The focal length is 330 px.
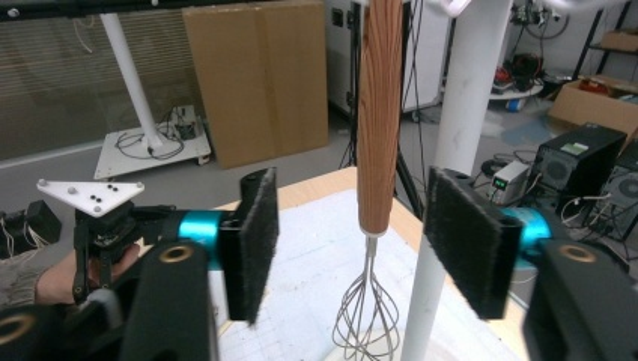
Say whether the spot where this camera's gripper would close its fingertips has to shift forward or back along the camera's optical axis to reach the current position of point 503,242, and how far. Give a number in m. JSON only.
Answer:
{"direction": "back", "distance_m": 0.044}

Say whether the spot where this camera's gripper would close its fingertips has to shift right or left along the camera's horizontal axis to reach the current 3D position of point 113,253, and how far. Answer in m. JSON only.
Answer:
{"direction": "left", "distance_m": 0.240}

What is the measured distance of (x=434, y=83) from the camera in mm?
2537

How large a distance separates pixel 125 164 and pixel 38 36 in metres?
0.93

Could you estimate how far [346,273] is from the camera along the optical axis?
52.8 centimetres

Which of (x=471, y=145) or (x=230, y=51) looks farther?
(x=230, y=51)

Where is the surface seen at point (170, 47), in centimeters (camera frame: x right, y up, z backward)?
(-100.5, 90.7, -220.5)

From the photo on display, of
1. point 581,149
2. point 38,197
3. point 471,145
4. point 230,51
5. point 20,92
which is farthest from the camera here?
point 20,92

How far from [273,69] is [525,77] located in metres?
2.19

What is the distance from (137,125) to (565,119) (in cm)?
306.9

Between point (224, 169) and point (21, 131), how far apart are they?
1422 mm

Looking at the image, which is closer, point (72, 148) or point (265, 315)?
point (265, 315)

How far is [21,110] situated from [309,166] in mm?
1909

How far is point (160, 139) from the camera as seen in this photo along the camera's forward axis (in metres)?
2.17

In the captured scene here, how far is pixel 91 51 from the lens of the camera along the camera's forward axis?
82.89 inches

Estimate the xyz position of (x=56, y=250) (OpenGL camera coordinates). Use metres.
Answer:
(-1.248, -0.332, -1.540)

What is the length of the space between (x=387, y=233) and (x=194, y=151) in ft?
5.78

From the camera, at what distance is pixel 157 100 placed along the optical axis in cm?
233.4

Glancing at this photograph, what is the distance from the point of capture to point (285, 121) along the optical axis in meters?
2.04

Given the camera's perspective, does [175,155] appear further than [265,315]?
Yes

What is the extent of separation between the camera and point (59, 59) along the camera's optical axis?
206.1 cm

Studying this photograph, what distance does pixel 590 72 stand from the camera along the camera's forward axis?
2528 millimetres

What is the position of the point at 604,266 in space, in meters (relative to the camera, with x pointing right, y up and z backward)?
(0.054, -0.016, -0.061)

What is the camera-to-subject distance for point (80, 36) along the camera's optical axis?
2.04 m

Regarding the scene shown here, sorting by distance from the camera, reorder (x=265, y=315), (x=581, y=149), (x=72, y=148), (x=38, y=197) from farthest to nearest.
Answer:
(x=72, y=148) → (x=38, y=197) → (x=581, y=149) → (x=265, y=315)

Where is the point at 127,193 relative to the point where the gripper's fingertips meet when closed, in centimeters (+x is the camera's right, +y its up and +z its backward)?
(-21.9, -0.6, -24.4)

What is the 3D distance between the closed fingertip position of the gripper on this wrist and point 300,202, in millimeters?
600
